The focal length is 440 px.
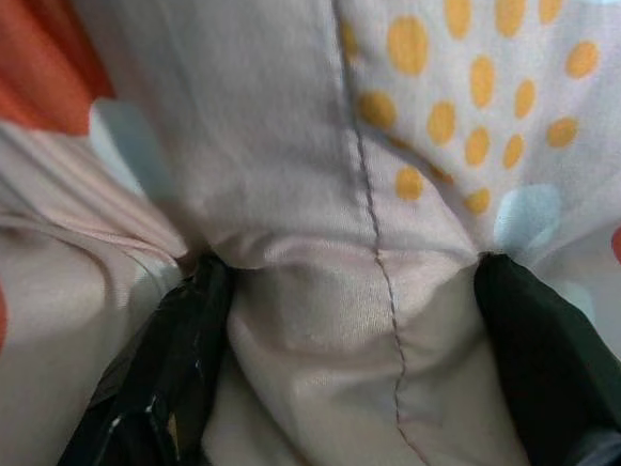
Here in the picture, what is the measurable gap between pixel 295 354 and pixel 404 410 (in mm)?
23

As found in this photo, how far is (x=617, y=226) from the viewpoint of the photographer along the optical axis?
0.317ft

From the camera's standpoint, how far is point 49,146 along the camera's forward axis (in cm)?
7.6

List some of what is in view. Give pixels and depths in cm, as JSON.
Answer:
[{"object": "pillow", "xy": [317, 188], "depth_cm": 6.9}]

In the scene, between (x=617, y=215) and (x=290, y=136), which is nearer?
(x=290, y=136)

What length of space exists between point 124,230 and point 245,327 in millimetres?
32

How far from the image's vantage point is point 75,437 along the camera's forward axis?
6.2 centimetres

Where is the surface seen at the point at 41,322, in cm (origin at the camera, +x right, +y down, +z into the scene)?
(-5.3, 1.7, 8.4)

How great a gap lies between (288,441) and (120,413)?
32mm

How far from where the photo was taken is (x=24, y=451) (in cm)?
6.8

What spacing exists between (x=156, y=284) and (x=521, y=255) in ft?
0.269

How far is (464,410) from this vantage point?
9.1cm

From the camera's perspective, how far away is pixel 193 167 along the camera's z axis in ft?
0.263

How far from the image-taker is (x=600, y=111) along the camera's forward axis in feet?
0.292

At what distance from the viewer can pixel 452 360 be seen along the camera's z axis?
3.54 inches

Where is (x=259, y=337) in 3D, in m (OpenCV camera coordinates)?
(-0.010, 0.020, 0.084)

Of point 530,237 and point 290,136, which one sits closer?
point 290,136
